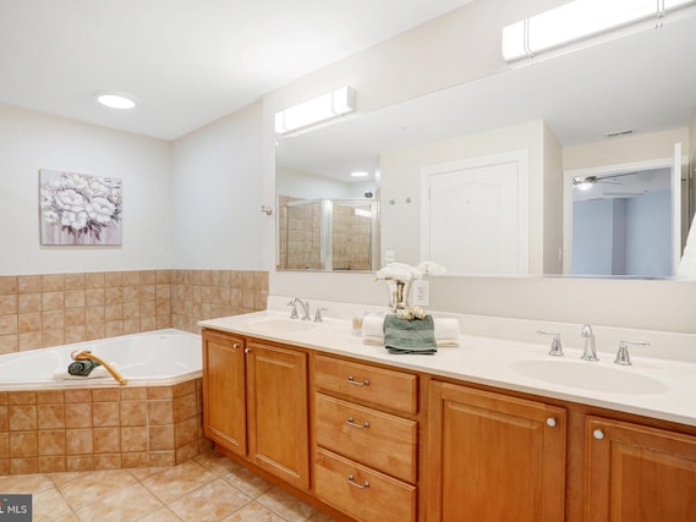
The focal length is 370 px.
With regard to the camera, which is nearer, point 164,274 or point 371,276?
point 371,276

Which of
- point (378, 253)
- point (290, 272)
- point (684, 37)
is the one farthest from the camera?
point (290, 272)

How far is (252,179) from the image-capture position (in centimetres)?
281

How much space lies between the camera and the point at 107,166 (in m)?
3.15

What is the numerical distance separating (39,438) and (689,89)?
3.43 m

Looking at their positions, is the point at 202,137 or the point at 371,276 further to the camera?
the point at 202,137

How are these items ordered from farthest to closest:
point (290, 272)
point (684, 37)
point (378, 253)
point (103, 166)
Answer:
point (103, 166) > point (290, 272) > point (378, 253) > point (684, 37)

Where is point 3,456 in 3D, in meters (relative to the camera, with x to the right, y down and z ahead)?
(-1.94, 1.10, 2.03)

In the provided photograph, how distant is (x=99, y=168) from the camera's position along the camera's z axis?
122 inches

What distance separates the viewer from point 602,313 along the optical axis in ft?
4.82

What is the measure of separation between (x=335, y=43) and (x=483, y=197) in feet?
3.84

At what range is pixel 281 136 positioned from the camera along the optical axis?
250cm

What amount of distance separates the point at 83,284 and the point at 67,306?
0.20 meters

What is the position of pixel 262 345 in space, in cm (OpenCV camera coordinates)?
(-42, 41, 181)

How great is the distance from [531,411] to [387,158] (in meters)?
1.39

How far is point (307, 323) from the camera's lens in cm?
219

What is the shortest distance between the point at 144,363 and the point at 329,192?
7.53 ft

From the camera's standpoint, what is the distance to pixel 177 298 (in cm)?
350

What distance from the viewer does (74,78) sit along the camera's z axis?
2305 millimetres

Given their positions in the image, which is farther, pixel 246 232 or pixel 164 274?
pixel 164 274

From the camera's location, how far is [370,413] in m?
1.44

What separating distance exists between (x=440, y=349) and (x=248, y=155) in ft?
6.85

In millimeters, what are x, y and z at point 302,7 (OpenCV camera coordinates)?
(-213, -1182, 1723)
